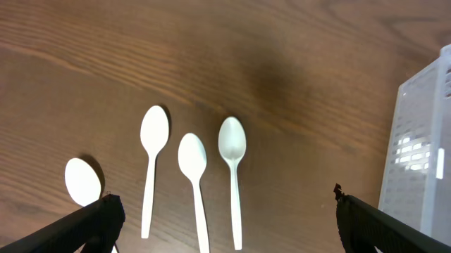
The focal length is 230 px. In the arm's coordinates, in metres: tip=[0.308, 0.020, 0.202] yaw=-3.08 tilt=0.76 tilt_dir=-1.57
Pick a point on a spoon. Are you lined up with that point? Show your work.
Spoon: at (232, 136)
Where the gripper would land, going straight down: (216, 201)
Offset right in the picture ≈ 0.020 m
Offset up in the picture ≈ 0.084 m
Picture right, in the arm's axes = (cos(yaw), sin(yaw)) = (cos(-3.08), sin(-3.08)) = (-0.998, -0.062)
Picture up, in the arm's axes = (-sin(yaw), cos(yaw)) = (0.062, -0.998)
Move = offset right · picture right + offset up · picture up = 0.020 · (-0.998, -0.062) + 0.084 · (0.062, -0.998) = (-0.015, -0.085) m
Goal = tip + move = (0.308, 0.020) + (-0.015, -0.085) = (0.293, -0.065) m
Length of the move = √((-0.015)² + (-0.085)²) = 0.086 m
Lined up (within 0.02 m)? 0.086 ≥ 0.02, so no
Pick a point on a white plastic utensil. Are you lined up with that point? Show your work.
White plastic utensil: at (83, 185)
Where the gripper would land, going straight down: (216, 201)
Offset right in the picture ≈ -0.167 m
Offset up in the picture ≈ 0.016 m
Picture right, in the arm's axes = (cos(yaw), sin(yaw)) = (cos(-3.08), sin(-3.08)) = (-0.998, -0.062)
Picture up, in the arm's axes = (-sin(yaw), cos(yaw)) = (0.062, -0.998)
Move = offset right · picture right + offset up · picture up = -0.167 · (-0.998, -0.062) + 0.016 · (0.062, -0.998) = (0.168, -0.006) m
Goal = tip + move = (0.308, 0.020) + (0.168, -0.006) = (0.476, 0.014) m
Length of the move = √(0.168² + (-0.006)²) = 0.168 m
Lined up (within 0.02 m)? 0.168 ≥ 0.02, so no
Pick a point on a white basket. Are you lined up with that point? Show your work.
White basket: at (416, 192)
Where the gripper would land, going straight down: (216, 201)
Offset right in the picture ≈ 0.215 m
Offset up in the picture ≈ 0.012 m
Picture right, in the arm's axes = (cos(yaw), sin(yaw)) = (cos(-3.08), sin(-3.08)) = (-0.998, -0.062)
Picture up, in the arm's axes = (-sin(yaw), cos(yaw)) = (0.062, -0.998)
Move = offset right · picture right + offset up · picture up = 0.215 · (-0.998, -0.062) + 0.012 · (0.062, -0.998) = (-0.214, -0.025) m
Goal = tip + move = (0.308, 0.020) + (-0.214, -0.025) = (0.094, -0.005) m
Length of the move = √((-0.214)² + (-0.025)²) = 0.215 m
Lined up (within 0.02 m)? 0.215 ≥ 0.02, so no
